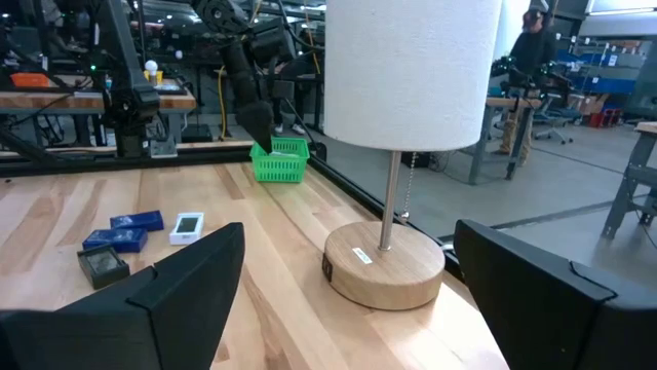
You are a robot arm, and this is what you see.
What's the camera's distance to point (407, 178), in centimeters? Somewhere near 328.1 cm.
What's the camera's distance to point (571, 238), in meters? 2.381 m, roughly.
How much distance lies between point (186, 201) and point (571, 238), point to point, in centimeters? Just about 273.6 cm.
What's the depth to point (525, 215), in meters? Roughly 2.699 m from the viewpoint.
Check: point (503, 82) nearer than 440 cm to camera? yep
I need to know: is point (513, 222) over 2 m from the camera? yep
